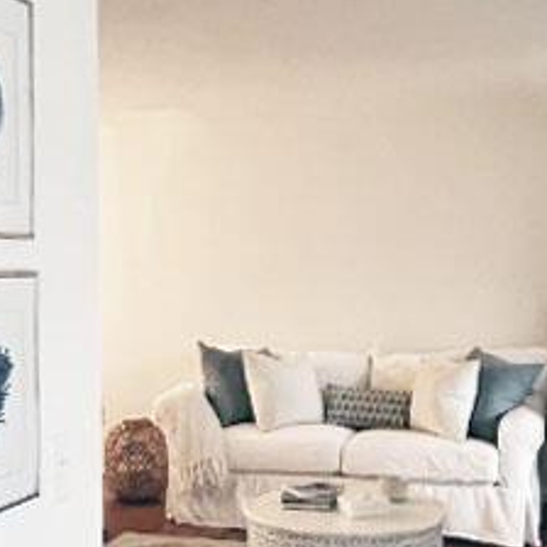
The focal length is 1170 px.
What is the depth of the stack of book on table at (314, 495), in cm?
486.7
